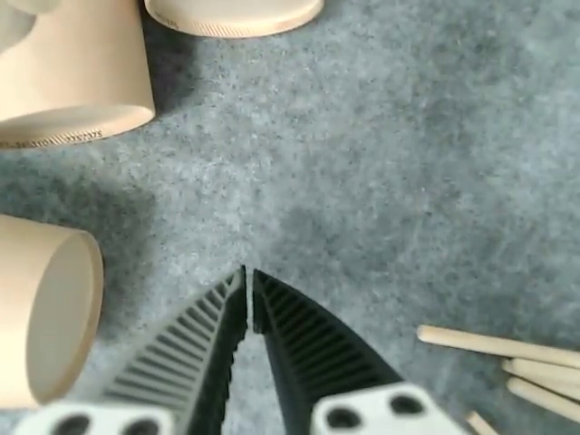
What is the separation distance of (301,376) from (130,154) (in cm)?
10.2

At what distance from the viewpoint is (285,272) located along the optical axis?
15.0cm

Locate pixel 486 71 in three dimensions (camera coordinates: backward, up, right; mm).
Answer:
(-140, 48, 69)

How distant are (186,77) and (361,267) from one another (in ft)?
0.30

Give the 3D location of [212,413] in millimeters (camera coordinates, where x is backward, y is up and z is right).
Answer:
(-84, -41, -14)

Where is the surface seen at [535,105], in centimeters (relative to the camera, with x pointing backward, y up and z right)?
(-14.0, 3.7, 8.6)

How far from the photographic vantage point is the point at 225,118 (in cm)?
14.6

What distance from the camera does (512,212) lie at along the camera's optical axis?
0.471ft

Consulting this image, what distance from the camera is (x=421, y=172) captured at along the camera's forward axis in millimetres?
144

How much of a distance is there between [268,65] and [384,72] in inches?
1.57

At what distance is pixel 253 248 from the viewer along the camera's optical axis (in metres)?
0.15

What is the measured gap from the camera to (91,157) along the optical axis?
0.15 m

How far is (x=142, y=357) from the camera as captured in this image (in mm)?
93

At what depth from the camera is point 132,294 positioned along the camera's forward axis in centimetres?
15.5

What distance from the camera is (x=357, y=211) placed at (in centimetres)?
14.7

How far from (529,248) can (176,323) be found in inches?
4.74

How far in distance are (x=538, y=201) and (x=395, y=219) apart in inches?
1.92
